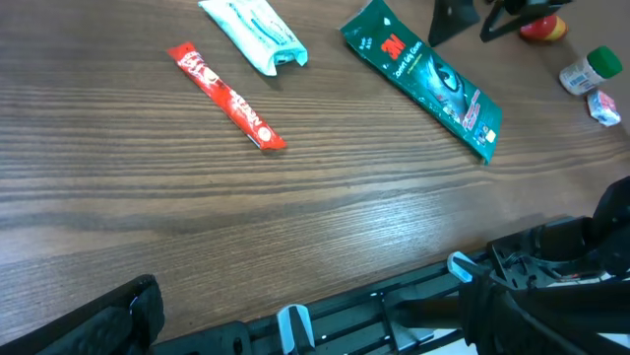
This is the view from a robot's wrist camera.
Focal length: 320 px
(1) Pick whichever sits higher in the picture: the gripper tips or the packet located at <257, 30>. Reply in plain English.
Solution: In the picture, the packet located at <257, 30> appears higher than the gripper tips.
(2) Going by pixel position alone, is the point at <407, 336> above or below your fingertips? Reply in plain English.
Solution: The point at <407, 336> appears below the fingertips in the shot.
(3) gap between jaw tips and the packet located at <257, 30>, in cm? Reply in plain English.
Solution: About 34.6cm.
